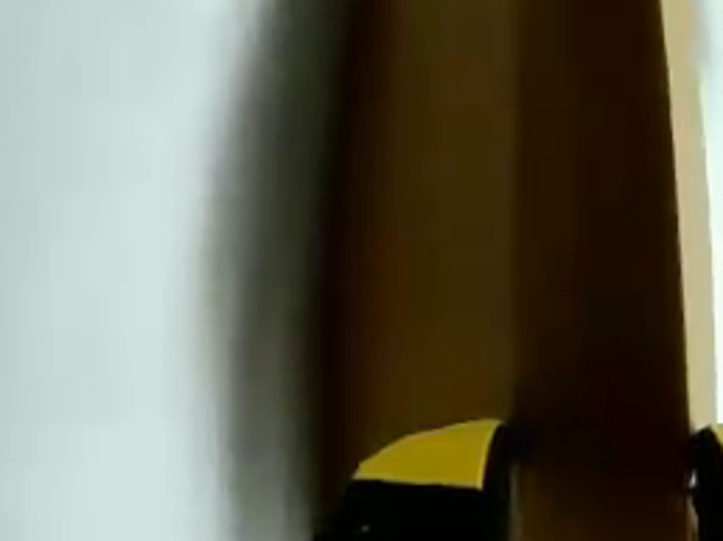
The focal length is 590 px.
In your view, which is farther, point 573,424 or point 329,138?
point 329,138

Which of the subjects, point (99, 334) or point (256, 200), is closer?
point (99, 334)

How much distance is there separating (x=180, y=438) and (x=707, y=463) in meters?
0.135

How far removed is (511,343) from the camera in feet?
0.401

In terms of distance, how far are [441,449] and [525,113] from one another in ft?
0.251

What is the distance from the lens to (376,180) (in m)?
0.160

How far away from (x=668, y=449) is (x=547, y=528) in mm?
31

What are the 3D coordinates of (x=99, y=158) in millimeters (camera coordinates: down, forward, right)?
(-25, 147, -73)

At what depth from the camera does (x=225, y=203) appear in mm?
177

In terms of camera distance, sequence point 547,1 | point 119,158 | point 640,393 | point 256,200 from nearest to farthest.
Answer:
point 640,393 < point 547,1 < point 119,158 < point 256,200

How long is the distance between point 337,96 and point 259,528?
149 mm

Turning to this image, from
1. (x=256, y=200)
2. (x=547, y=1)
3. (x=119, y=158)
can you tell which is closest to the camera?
(x=547, y=1)

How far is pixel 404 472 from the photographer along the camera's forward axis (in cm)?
9.7

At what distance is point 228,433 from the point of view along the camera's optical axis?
0.570 ft

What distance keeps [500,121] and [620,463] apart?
0.266 feet

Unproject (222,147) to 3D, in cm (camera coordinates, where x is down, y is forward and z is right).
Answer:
(-3.5, 17.5, -4.4)

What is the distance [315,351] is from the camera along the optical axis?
200mm

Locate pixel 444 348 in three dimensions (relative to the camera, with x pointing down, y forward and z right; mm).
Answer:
(18, 135, 18)

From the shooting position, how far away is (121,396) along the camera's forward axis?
5.91 inches

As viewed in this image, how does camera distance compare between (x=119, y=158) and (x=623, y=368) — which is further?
(x=119, y=158)

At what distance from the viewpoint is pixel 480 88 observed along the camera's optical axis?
0.452ft

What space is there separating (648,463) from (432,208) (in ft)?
0.254

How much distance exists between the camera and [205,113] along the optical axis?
171 mm
